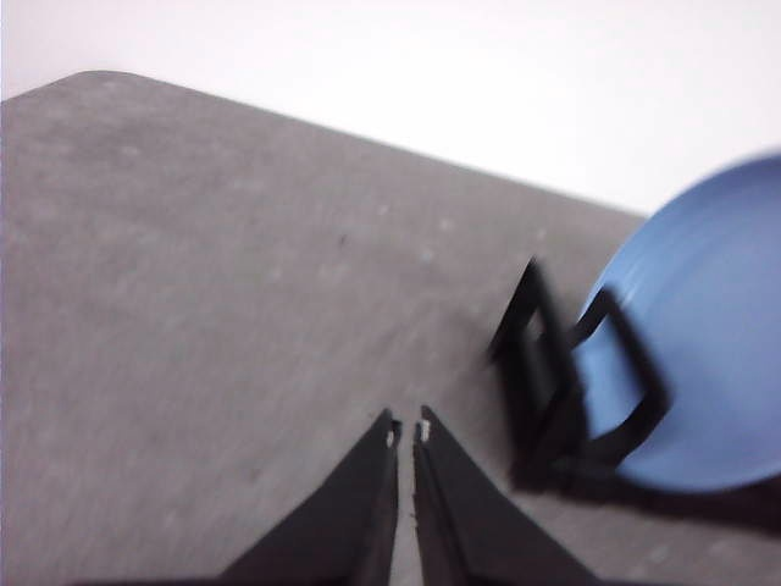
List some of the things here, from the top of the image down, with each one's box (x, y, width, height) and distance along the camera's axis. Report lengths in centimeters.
- blue plate: [575, 155, 206, 338]; 35.8 cm
- black dish rack: [489, 259, 292, 275]; 34.9 cm

